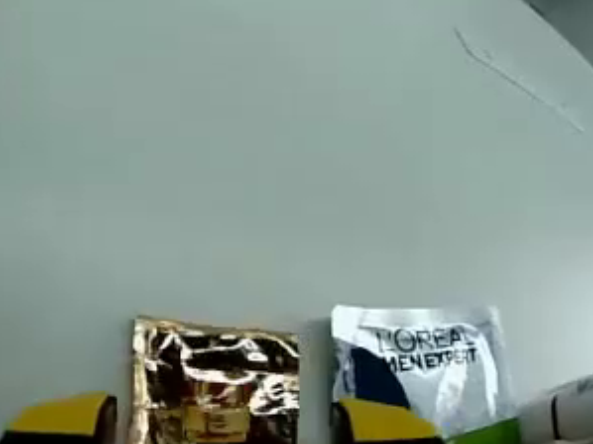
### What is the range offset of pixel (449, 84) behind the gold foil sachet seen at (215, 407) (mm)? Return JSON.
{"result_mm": 208}

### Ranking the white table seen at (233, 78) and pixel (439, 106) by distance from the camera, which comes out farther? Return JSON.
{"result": "pixel (439, 106)"}

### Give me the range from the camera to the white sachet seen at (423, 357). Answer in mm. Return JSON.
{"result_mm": 179}

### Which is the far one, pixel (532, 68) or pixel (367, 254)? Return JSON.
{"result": "pixel (532, 68)"}

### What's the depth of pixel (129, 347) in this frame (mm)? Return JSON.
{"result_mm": 132}

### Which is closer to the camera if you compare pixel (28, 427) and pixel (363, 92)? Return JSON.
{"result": "pixel (28, 427)"}

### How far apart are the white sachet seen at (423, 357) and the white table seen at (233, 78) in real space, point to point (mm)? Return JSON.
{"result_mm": 173}

